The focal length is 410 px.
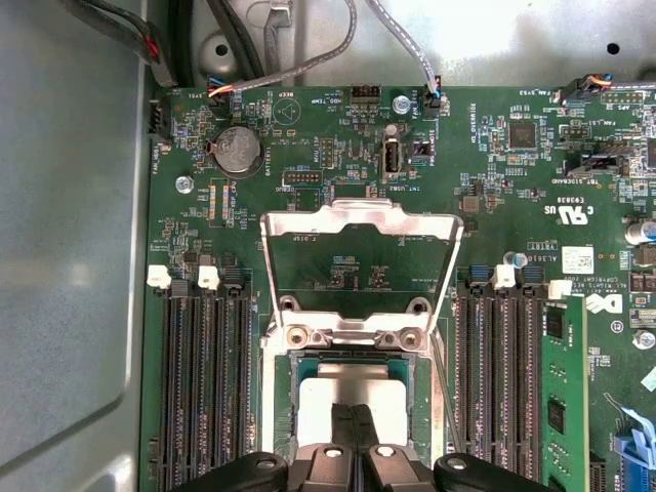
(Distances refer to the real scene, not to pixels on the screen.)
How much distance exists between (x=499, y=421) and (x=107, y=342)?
15.8 cm

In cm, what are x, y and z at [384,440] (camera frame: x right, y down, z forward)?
(2.2, 7.5, 16.0)

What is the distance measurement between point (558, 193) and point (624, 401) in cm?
9.0

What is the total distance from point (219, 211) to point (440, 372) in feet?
0.380

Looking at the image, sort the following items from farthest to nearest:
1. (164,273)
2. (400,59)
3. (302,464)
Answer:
1. (400,59)
2. (164,273)
3. (302,464)

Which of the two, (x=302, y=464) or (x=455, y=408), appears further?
(x=455, y=408)

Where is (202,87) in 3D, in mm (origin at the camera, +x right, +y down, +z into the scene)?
(-57, -73, 181)

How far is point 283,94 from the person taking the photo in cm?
17.9

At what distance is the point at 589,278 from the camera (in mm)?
169

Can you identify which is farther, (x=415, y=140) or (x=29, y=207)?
(x=415, y=140)

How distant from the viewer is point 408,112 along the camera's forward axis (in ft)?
0.577

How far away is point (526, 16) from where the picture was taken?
0.625 ft

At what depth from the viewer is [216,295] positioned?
16.9 cm

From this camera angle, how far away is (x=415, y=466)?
102 mm

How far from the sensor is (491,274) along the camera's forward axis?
15.8 centimetres

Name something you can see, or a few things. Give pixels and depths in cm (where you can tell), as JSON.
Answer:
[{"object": "green memory stick", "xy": [559, 401], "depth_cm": 14.9}, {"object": "thin wire locking lever", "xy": [441, 384]}, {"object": "case wall", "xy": [72, 257], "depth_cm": 13.3}, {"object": "cpu cover", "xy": [359, 217], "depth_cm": 12.1}]

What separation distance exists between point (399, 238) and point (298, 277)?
4.6cm

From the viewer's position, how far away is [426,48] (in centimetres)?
19.2
